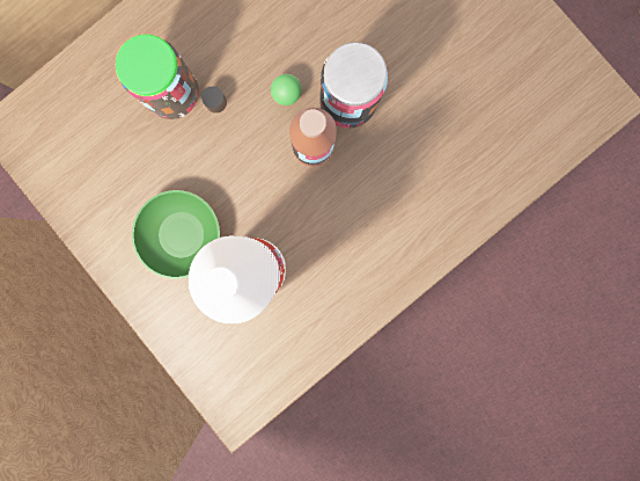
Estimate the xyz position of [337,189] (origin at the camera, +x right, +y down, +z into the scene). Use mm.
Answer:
(24, -72, 840)

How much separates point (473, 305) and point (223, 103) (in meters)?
0.952

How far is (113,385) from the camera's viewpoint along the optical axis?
113.7 cm

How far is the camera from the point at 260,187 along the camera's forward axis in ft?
2.751

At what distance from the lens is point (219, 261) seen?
1.842ft

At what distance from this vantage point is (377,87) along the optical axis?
0.702m

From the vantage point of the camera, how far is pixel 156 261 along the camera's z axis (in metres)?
0.818

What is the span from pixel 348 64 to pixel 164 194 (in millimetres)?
299

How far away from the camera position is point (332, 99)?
0.719 meters

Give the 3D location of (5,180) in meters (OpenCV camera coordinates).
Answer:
(-0.819, -0.156, 1.524)

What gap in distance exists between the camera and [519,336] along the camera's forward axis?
1537 millimetres

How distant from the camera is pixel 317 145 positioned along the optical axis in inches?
27.99

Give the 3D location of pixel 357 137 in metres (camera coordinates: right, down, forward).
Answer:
(0.052, -0.145, 0.840)

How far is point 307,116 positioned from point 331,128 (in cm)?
4.7

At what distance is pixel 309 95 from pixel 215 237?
23.8 centimetres

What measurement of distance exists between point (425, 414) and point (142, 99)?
1122 mm

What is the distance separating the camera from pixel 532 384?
1537 mm

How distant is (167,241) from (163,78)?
0.237m
